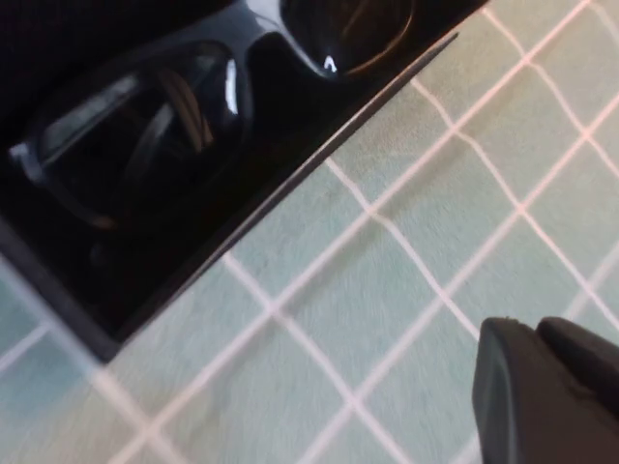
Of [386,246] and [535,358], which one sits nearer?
[535,358]

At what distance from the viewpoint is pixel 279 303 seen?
0.180 meters

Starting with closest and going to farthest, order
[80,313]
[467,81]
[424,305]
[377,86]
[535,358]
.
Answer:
[535,358] → [80,313] → [377,86] → [424,305] → [467,81]

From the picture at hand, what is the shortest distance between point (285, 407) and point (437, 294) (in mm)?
64

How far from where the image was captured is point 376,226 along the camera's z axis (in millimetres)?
196

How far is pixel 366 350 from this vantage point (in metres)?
0.186

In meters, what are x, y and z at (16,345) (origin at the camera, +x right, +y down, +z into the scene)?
(-0.077, 0.028, 0.156)

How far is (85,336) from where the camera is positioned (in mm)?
161

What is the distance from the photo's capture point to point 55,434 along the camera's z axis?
0.155 metres

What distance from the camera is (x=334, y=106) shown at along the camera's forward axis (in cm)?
16.0

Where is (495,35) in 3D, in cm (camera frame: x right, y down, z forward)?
(7.4, -8.0, 22.9)

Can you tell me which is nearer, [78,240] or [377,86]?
[78,240]

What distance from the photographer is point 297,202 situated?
0.621 ft

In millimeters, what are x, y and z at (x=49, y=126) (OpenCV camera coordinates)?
(-59, -27, 137)

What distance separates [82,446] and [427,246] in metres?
0.122

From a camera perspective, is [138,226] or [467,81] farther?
[467,81]

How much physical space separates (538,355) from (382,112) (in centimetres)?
12.9

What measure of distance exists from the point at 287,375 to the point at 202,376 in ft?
0.084

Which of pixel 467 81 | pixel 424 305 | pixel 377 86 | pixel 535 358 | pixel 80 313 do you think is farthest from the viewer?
pixel 467 81

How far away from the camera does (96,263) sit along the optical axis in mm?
133

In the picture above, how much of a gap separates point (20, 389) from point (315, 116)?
0.348ft

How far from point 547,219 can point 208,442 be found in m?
0.144

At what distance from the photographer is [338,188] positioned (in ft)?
0.639
